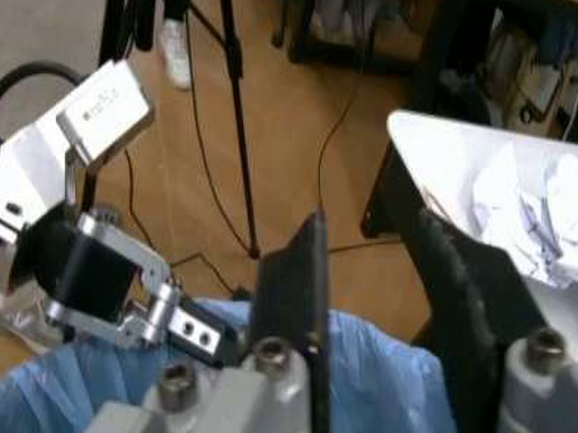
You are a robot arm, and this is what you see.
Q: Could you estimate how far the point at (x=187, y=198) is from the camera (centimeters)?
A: roughly 154.9 centimeters
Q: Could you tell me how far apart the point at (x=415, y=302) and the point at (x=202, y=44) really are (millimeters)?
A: roughly 1272 millimeters
